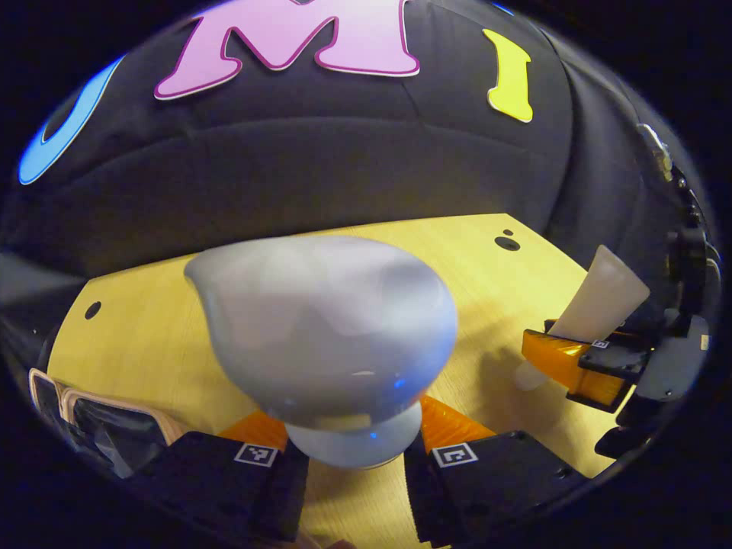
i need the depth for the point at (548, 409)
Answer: 6.7 inches.
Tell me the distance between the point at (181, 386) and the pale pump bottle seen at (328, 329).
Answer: 10.6 inches.
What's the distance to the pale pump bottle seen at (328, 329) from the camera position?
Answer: 2.3 inches.
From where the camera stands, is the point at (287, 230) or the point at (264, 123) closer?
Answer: The point at (264, 123).
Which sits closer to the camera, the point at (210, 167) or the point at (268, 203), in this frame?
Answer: The point at (210, 167).
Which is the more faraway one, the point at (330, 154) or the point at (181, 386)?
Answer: The point at (330, 154).
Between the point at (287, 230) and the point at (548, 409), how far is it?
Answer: 19.7 inches.
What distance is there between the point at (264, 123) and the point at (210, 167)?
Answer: 4.4 inches.
